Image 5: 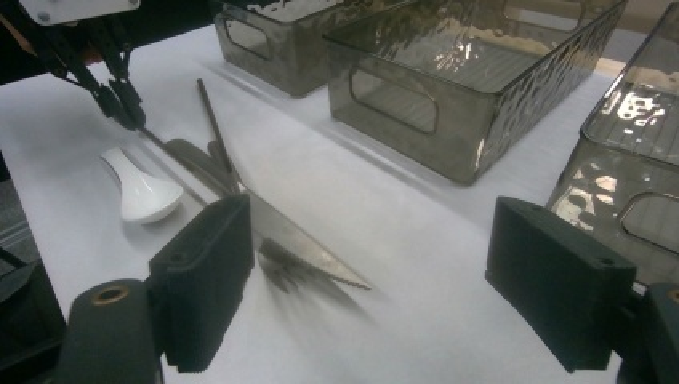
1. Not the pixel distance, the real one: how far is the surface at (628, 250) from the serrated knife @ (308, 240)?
18.0 cm or so.
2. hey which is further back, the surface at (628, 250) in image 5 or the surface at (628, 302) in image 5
The surface at (628, 250) in image 5 is the farther one.
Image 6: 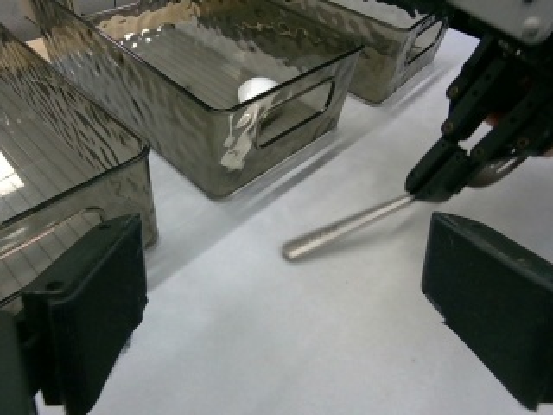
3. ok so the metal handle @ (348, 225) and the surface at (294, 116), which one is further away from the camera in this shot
Probably the surface at (294, 116).
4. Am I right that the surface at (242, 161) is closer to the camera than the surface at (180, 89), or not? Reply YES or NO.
NO
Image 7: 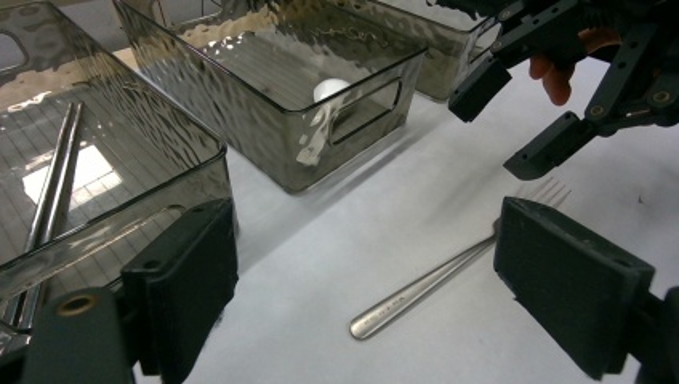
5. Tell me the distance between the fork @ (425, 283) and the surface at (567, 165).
Somewhere around 20.0 cm.
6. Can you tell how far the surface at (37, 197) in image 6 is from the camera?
Its depth is about 24.5 cm.
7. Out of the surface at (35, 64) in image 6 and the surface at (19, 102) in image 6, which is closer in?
Looks like the surface at (35, 64) in image 6.
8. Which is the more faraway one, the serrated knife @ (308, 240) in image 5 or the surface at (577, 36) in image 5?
That would be the surface at (577, 36) in image 5.
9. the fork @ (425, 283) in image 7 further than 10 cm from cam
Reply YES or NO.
YES
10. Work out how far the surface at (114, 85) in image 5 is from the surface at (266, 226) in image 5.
My estimate is 19.0 cm.
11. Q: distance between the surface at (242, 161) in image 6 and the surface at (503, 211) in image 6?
20.8 cm
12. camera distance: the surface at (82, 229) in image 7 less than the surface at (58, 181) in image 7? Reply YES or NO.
YES
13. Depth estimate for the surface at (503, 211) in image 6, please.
Estimated at 30.1 cm.
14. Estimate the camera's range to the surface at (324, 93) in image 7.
Roughly 33.1 cm.
